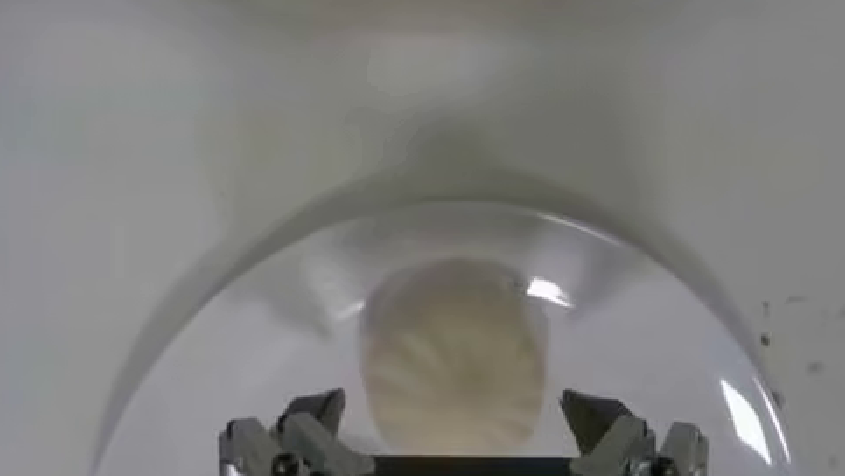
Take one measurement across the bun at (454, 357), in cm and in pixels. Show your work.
Physical size ≈ 8.4 cm
Edges: (361, 357), (546, 357)
Apparent size = 546 - 361 = 185 px
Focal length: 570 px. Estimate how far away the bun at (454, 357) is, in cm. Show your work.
Distance = focal length × physical size / apparent size = 570 × 8.4 / 185 = 25.9 cm
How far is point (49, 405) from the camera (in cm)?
24.7
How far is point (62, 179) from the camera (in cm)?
25.1
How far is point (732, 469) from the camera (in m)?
0.265
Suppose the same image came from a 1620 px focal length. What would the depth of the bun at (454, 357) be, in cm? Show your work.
Distance = focal length × physical size / apparent size = 1620 × 8.4 / 185 = 73.6 cm
